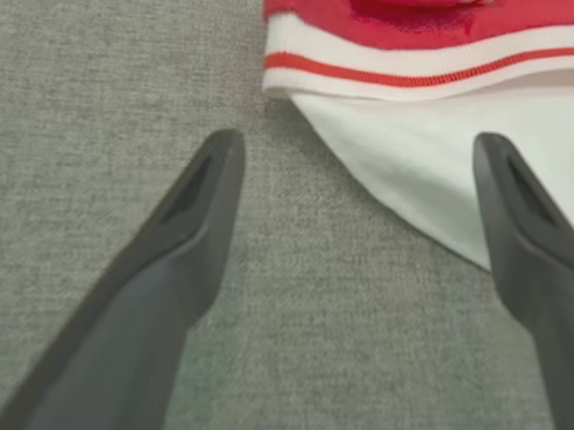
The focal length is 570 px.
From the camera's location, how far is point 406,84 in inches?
5.39

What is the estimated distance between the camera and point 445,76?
0.139 m

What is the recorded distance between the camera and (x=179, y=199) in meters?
0.090

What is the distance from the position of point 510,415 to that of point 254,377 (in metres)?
0.053

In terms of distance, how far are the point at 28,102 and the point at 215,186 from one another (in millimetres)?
69

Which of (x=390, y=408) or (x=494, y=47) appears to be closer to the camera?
(x=390, y=408)

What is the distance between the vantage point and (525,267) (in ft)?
0.261

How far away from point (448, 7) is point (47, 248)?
4.64 inches

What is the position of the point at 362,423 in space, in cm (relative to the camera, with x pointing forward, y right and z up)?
(11.5, 1.5, -4.0)

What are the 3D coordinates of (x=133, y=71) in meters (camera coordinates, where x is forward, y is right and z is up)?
(0.142, -0.039, 0.036)

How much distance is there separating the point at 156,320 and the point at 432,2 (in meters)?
0.114

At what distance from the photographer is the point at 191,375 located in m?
0.115

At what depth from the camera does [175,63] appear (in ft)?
0.474

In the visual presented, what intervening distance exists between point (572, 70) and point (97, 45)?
0.123 meters

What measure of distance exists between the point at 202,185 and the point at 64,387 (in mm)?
36

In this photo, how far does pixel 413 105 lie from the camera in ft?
0.445

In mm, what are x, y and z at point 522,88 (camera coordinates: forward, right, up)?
(141, 62, 33)

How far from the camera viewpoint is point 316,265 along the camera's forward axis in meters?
0.126

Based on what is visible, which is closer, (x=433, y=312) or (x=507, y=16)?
(x=433, y=312)

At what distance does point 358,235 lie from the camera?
13.1 cm
